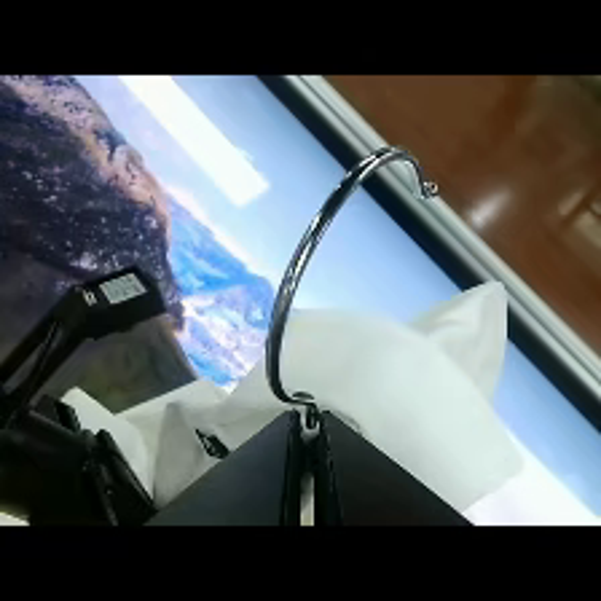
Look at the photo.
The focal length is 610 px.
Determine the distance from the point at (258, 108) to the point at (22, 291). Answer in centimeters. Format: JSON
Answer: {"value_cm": 47.5}
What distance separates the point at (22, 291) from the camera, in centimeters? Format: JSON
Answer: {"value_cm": 61.6}
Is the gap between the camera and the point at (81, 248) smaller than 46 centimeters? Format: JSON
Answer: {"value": false}
